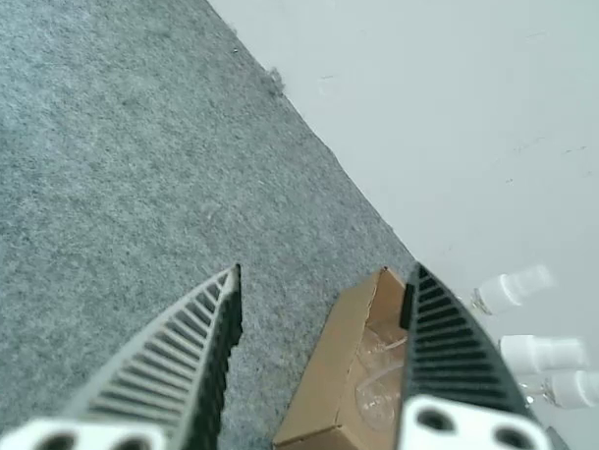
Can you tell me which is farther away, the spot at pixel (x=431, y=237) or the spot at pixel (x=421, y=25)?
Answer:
spot at pixel (x=431, y=237)
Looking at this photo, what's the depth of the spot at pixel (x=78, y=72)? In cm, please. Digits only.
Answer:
34.8
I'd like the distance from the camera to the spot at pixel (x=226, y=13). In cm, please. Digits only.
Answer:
58.9
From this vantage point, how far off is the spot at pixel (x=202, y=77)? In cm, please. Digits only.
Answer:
47.1
